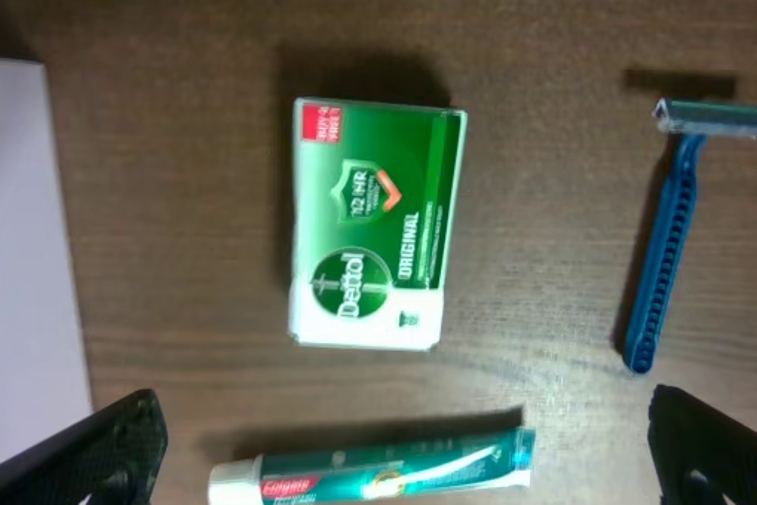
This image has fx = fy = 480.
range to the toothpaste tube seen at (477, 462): 216 millimeters
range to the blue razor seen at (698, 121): 167 millimeters
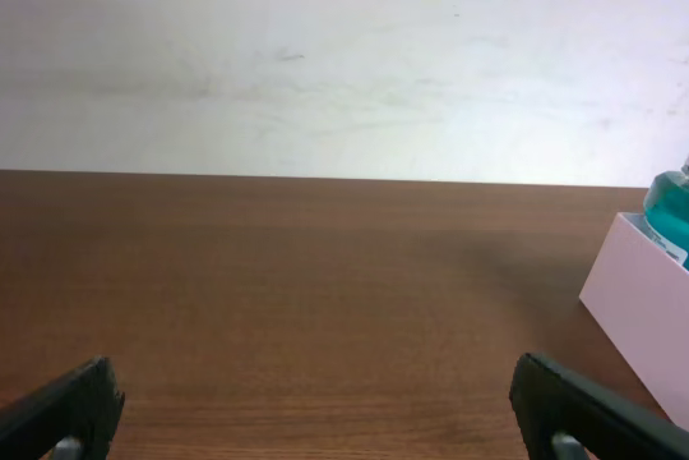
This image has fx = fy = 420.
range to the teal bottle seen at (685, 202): 290 millimeters
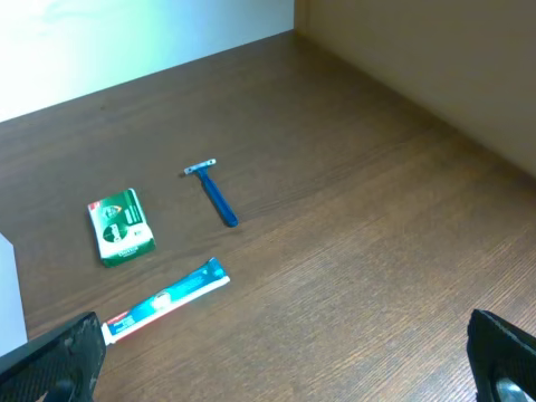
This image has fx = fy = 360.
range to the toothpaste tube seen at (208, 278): 384 millimeters
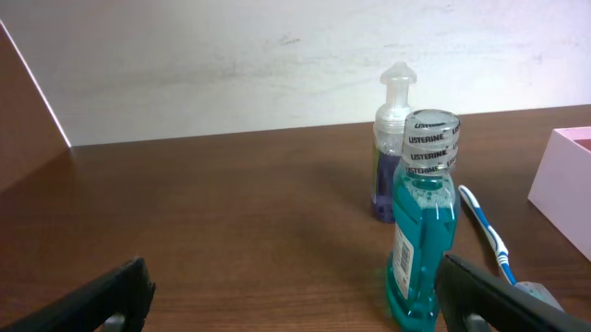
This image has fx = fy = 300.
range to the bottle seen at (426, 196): 185 millimeters
